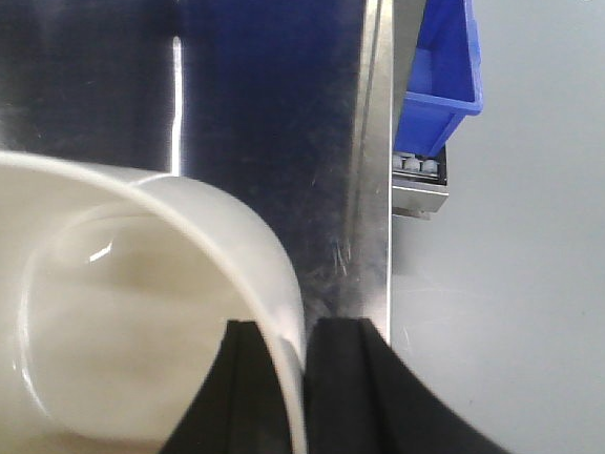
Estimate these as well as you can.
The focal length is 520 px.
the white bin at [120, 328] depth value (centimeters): 16.6
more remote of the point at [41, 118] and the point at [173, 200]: point at [41, 118]
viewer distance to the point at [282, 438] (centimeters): 7.9
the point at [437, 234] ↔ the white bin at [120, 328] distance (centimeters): 103.8
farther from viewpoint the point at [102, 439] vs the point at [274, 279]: point at [102, 439]
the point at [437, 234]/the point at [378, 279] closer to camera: point at [378, 279]
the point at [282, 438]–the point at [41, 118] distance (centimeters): 38.0
